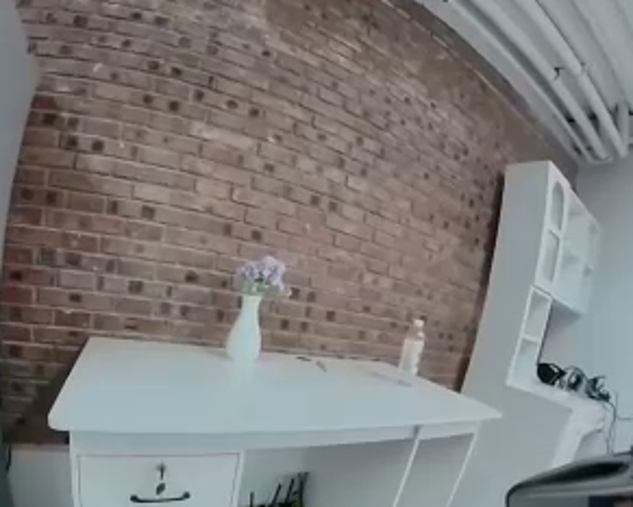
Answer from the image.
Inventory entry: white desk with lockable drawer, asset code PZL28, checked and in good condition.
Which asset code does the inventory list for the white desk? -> The white desk is listed under asset code PZL28.
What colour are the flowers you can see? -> Pale purple
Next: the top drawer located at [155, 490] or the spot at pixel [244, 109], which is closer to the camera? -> The top drawer located at [155, 490]
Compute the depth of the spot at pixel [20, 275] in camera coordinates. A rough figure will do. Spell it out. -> Seventy-five centimetres
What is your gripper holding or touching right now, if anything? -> My gripper isn't visibly holding or touching anything.
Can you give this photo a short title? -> White desk by a brick wall
